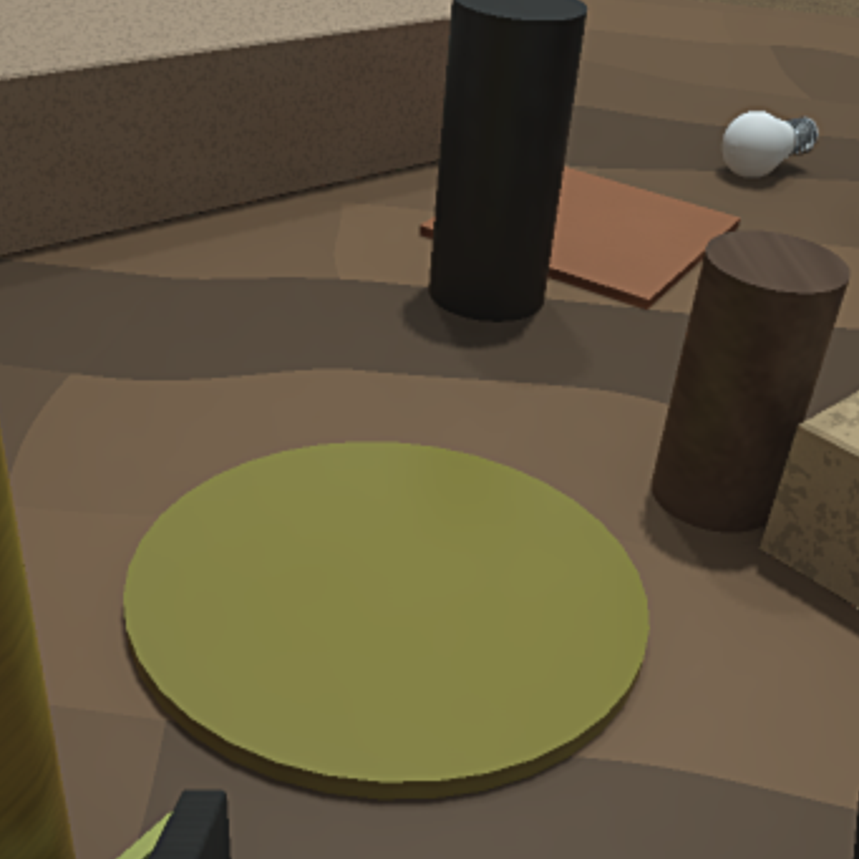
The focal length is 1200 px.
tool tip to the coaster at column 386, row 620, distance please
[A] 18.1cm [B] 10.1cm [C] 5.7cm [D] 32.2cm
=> C
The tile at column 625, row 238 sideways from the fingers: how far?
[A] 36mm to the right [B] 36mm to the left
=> A
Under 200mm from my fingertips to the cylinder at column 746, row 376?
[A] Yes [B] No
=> A
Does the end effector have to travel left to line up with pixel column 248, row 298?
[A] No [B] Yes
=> B
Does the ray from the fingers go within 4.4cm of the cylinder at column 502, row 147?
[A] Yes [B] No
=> B
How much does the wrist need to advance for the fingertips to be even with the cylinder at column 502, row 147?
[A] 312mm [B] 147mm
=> B
